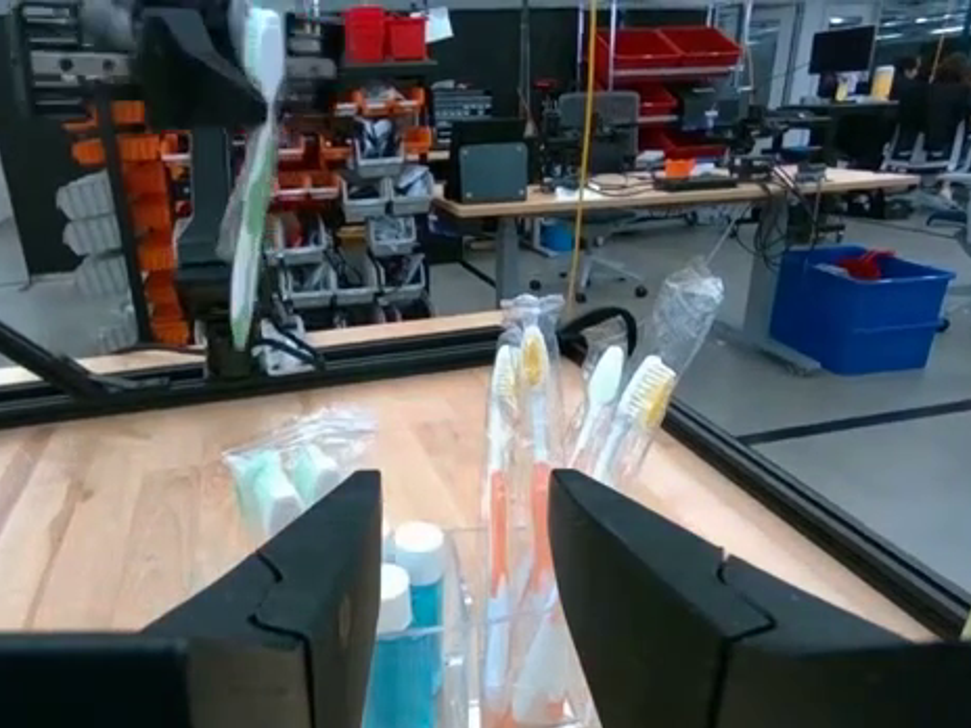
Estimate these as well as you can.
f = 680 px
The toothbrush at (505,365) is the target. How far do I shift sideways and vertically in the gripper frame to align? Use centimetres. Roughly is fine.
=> right: 4 centimetres and down: 6 centimetres
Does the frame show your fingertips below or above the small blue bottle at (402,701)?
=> above
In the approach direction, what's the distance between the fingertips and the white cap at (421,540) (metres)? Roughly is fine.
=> around 0.16 metres
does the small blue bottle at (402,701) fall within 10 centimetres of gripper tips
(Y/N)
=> N
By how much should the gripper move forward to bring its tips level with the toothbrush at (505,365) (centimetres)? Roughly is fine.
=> around 23 centimetres
